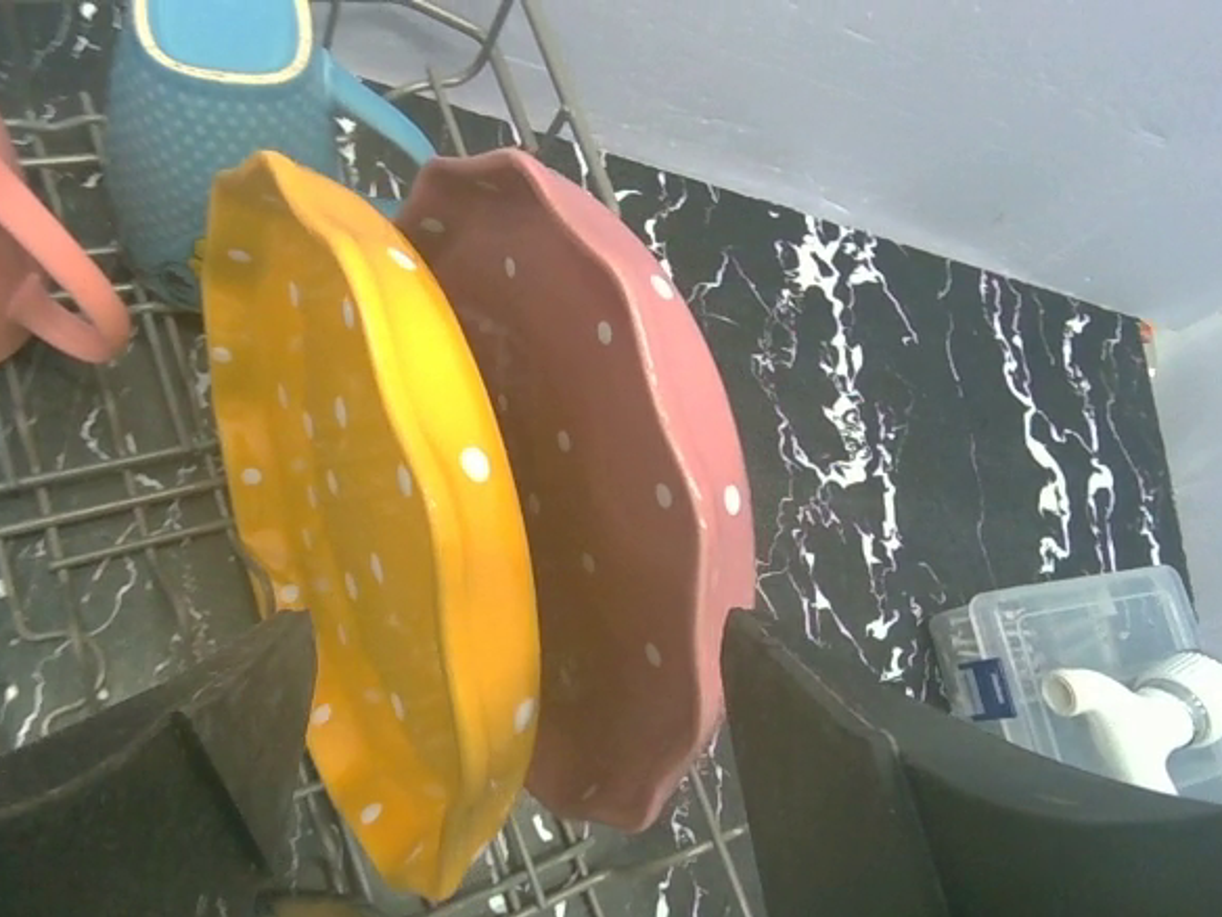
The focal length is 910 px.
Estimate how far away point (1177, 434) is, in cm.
58.0
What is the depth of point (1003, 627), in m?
0.400
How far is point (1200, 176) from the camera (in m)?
0.467
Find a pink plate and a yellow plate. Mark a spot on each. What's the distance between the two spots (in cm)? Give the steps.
Pink plate: pixel (586, 346), depth: about 21.4 cm
Yellow plate: pixel (377, 518), depth: about 22.9 cm
Offset across the image: about 6.6 cm
Depth offset = 22.9 - 21.4 = 1.5 cm
Distance = sqrt(offset across the image^2 + depth offset^2) = sqrt(6.6^2 + 1.5^2) = 6.8 cm
